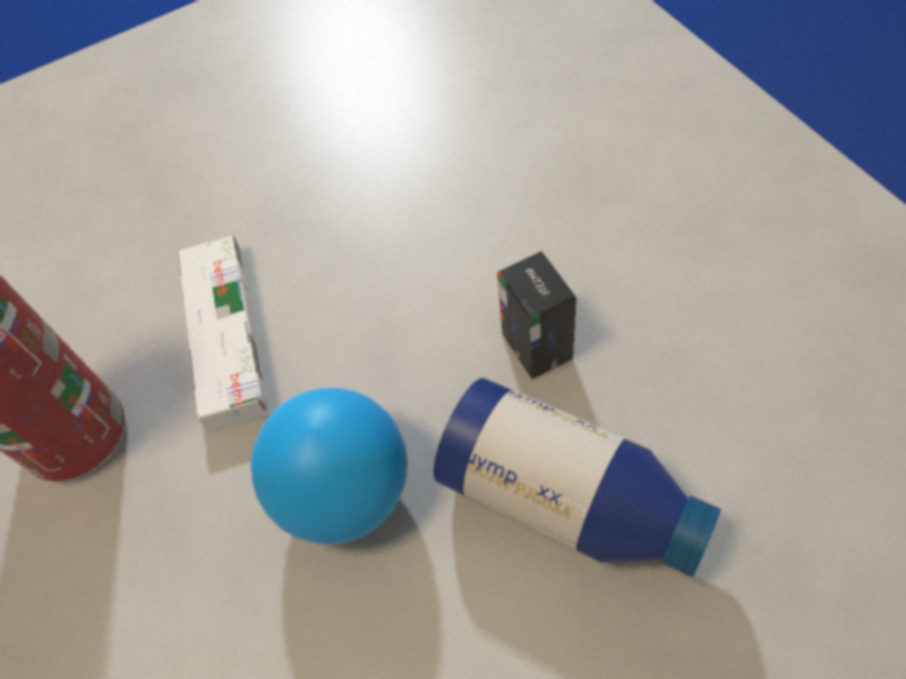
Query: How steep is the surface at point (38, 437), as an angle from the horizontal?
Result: 90°
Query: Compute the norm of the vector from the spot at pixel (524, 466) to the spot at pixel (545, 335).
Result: 7.1 cm
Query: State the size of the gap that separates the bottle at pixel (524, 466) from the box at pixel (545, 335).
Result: 2.3 cm
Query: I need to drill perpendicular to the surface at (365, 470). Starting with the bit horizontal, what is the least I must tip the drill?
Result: 42°
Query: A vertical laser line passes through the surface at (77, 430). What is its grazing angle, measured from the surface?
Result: 0°
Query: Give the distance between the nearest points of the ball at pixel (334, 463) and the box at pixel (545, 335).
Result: 7.1 cm
